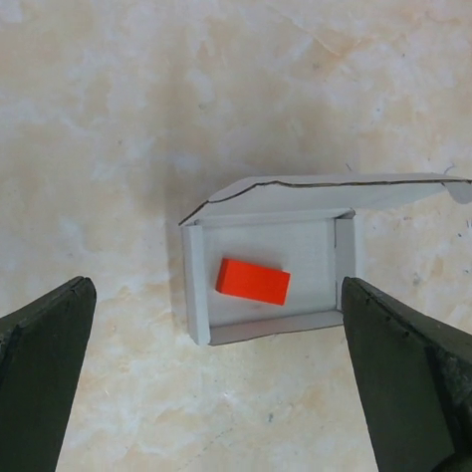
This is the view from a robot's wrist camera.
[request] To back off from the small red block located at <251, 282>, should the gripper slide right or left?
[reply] left
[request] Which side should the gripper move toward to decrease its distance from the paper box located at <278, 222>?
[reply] right
